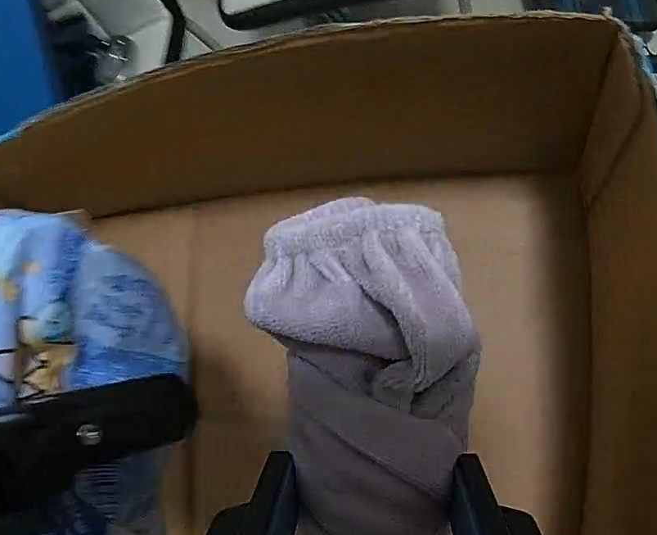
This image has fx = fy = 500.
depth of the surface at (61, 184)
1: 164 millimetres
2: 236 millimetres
2: 236 millimetres

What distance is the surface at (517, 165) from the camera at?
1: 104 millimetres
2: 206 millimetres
2: 206 millimetres

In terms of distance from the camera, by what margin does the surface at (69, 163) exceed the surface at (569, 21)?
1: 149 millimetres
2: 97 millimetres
2: 97 millimetres

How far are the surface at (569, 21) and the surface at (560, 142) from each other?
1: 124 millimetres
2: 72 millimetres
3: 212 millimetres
2: 72 millimetres

